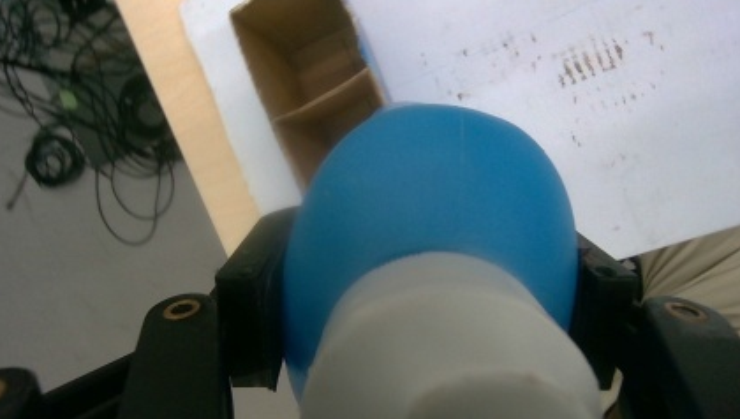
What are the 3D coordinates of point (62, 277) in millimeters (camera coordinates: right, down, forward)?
(-1156, 255, 1423)

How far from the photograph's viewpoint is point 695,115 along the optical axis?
436mm

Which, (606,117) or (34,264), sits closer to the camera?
(606,117)

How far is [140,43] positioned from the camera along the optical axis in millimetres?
539

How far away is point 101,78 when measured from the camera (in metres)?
1.226

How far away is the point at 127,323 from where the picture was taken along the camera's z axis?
1.412 meters

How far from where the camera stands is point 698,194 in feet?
1.477

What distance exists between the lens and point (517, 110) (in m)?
0.464

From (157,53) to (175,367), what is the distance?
1.970ft

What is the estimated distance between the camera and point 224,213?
56.6 centimetres

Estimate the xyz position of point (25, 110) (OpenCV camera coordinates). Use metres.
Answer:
(-1.195, -0.346, 1.315)

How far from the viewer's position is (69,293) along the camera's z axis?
4.696 ft

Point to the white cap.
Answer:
[453,349]

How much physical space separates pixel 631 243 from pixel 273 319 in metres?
0.520

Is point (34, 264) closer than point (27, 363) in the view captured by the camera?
Yes

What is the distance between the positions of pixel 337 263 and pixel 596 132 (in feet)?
1.571

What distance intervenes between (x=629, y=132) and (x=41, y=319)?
6.431ft

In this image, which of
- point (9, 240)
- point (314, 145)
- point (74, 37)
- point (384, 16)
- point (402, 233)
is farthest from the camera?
point (9, 240)
